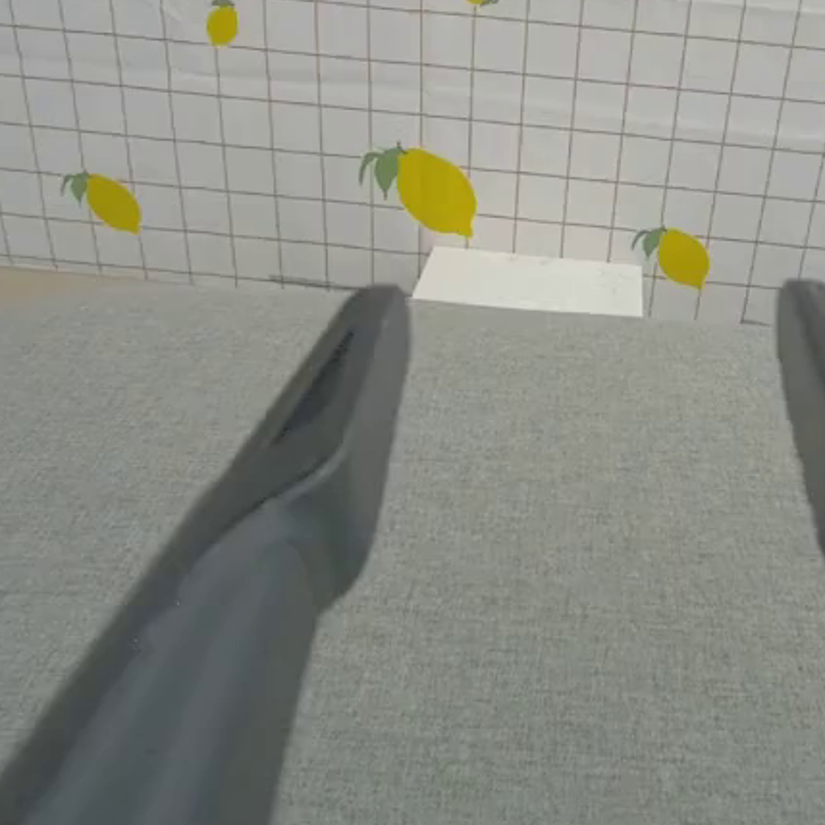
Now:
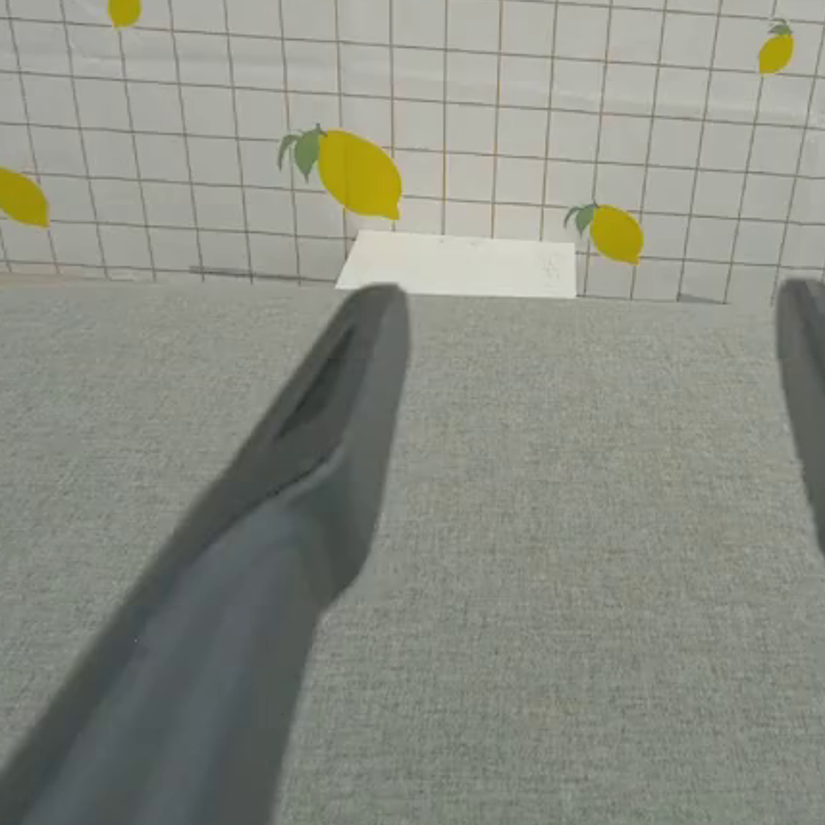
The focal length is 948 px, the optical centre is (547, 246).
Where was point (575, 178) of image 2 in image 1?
[644, 202]
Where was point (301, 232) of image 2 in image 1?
[378, 246]
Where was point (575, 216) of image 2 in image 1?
[643, 240]
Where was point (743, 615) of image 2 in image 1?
out of view
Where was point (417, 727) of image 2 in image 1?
[524, 702]
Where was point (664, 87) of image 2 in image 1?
[735, 116]
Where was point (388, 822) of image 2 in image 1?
[501, 784]
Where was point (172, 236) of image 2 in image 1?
[255, 245]
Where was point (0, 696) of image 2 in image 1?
hidden
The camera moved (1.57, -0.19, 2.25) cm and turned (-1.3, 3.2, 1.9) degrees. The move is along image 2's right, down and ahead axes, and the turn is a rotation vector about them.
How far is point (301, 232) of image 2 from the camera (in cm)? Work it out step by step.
In image 1: (378, 246)
Lens distortion: small
Without the rotation = (378, 246) rotated by (1.3, -3.2, -1.9) degrees = (322, 231)
Parallax in x = 322 - 301 = 21 px
Pixels from centre = 322 - 547 = -225 px
Depth = (focal length * move right - pixels from centre * move ahead) / parallax = (948 * 1.57 - (-225) * 2.25) / 21 = (1488.36 - (-506.25)) / 21 = 1994.61 / 21 = 95.0 cm
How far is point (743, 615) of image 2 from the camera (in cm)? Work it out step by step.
In image 1: out of view, so can't triangulate
Depth: about 26.3 cm
